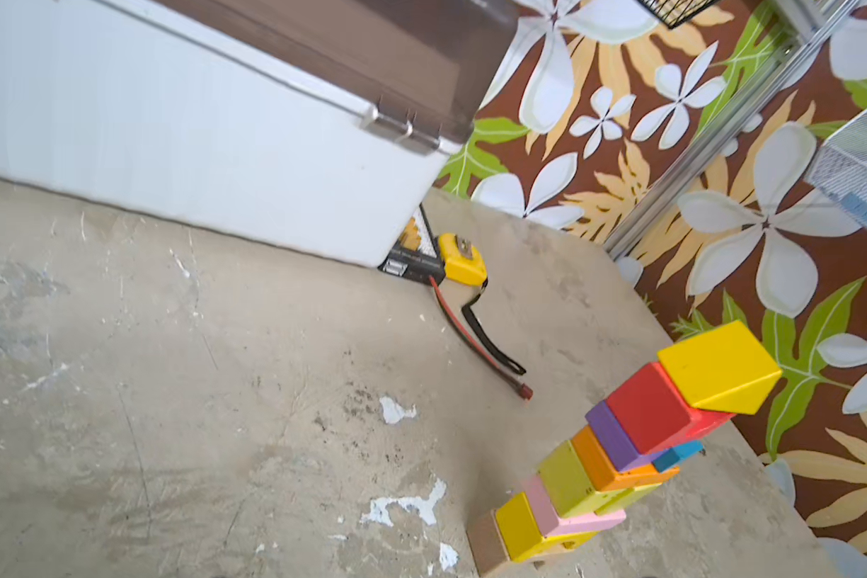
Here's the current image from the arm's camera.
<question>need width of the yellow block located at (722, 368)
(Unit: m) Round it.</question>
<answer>0.04 metres</answer>
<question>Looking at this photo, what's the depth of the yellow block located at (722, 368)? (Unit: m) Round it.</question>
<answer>Estimated at 0.21 metres.</answer>
